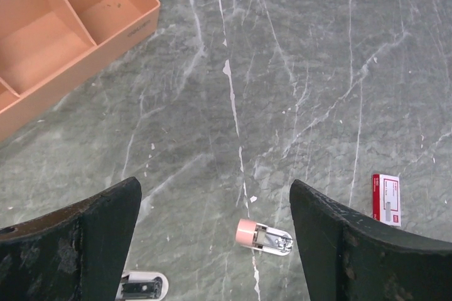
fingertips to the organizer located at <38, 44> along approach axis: 153 mm.
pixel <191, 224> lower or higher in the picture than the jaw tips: Lower.
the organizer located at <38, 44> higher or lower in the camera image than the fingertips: Higher.
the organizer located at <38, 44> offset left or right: Left 169 mm.
